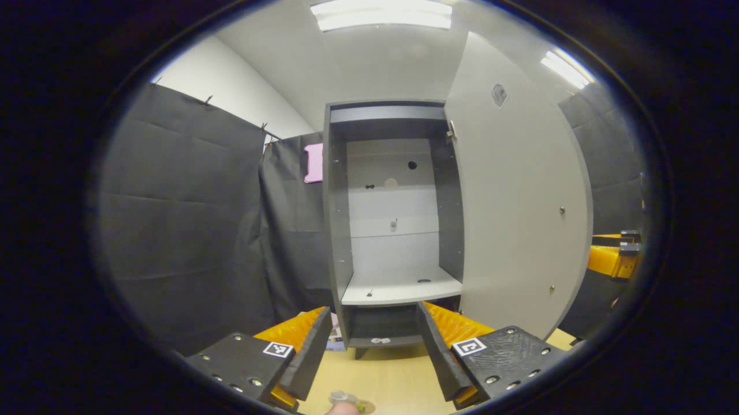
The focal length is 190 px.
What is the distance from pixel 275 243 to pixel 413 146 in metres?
0.964

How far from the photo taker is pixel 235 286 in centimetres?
76.0

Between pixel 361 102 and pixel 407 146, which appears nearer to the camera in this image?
pixel 361 102

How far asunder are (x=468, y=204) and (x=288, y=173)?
1.021 metres

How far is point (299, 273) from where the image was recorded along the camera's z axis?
982mm

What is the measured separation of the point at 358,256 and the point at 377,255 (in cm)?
8.1

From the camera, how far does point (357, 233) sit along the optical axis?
76.0 cm

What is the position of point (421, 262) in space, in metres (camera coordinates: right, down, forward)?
(0.235, 0.261, 0.754)

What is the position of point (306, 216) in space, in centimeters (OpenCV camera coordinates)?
(-35.3, 4.2, 101.7)

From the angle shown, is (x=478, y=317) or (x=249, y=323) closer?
(x=478, y=317)

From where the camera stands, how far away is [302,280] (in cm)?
98.2

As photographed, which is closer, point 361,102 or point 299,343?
point 299,343

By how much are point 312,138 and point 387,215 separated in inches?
32.64

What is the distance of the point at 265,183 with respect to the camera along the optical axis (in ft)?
3.359

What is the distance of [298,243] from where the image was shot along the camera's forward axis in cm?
98.5

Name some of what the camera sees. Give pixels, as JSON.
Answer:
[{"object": "lone grey cabinet", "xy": [338, 230]}, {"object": "wooden table", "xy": [387, 383]}]

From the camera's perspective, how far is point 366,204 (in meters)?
0.757

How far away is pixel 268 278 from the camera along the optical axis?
961mm
